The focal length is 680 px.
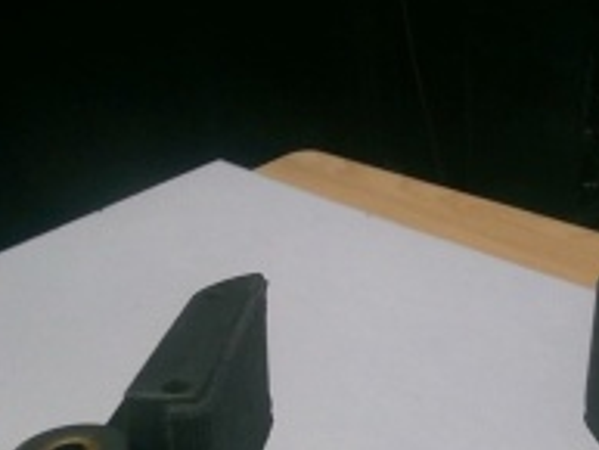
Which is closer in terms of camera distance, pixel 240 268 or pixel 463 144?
pixel 240 268

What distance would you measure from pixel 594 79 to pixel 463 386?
5.159 ft

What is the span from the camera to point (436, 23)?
1.524 meters

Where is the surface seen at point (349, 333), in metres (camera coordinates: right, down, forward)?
(0.029, 0.063, 0.387)

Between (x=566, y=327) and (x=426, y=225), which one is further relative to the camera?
(x=426, y=225)

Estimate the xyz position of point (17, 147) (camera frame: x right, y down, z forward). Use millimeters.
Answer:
(-337, -91, 852)

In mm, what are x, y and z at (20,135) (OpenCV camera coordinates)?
(-334, -107, 856)

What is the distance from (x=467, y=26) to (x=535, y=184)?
43.0cm

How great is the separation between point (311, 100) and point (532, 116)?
2.083 ft

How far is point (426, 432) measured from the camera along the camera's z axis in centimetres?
30.7

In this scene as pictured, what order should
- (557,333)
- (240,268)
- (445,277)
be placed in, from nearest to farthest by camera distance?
(557,333)
(445,277)
(240,268)

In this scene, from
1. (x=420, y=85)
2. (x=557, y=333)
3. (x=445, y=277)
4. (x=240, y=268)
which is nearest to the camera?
(x=557, y=333)

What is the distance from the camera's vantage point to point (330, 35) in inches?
52.16

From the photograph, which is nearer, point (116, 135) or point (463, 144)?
point (116, 135)

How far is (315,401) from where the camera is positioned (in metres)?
0.338

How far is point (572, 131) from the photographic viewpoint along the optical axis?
1.599 meters

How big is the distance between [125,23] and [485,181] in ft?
3.630

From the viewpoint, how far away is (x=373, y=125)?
1.457 meters

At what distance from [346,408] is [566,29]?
141.3cm

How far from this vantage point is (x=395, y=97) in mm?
1511

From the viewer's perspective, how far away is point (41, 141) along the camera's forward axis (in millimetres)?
877

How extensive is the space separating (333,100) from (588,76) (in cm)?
66.7

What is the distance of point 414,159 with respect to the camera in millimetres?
1600
